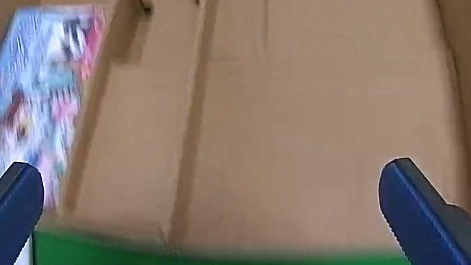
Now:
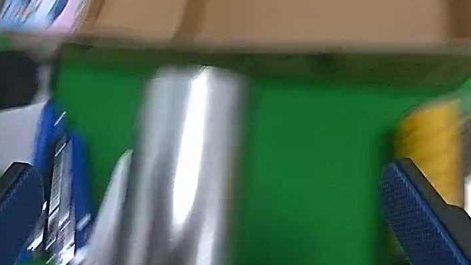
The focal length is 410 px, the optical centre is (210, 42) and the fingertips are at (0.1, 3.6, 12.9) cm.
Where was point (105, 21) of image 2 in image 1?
[83, 212]
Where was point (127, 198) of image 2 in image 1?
out of view
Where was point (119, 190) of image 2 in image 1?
out of view
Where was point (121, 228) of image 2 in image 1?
out of view
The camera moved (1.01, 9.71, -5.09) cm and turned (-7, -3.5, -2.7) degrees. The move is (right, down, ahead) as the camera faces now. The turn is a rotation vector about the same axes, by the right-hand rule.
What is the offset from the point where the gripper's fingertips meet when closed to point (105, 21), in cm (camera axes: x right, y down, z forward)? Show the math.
Match in image 1: (83, 212)
Lens distortion: too large to triangulate
Estimated depth ≈ 34.4 cm
Right of the camera ≈ -9.1 cm
Down from the camera ≈ -1.8 cm
From the fingertips = (right, down, depth) - fingertips = (-9.1, -1.8, 34.4) - (0.1, 3.6, 12.9) = (-9.2, -5.4, 21.5) cm
Between the fingers? no
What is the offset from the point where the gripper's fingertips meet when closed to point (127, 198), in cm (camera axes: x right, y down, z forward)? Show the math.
Match in image 1: out of view, so can't triangulate
Estimated depth ≈ 26.0 cm
Right of the camera ≈ -5.7 cm
Down from the camera ≈ 10.5 cm
From the fingertips = (right, down, depth) - fingertips = (-5.7, 10.5, 26.0) - (0.1, 3.6, 12.9) = (-5.8, 6.9, 13.1) cm
Between the fingers? no
